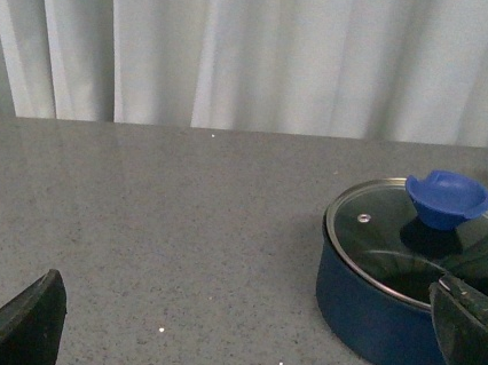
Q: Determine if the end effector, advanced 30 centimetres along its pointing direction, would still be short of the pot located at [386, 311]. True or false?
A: false
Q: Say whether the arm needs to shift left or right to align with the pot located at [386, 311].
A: right
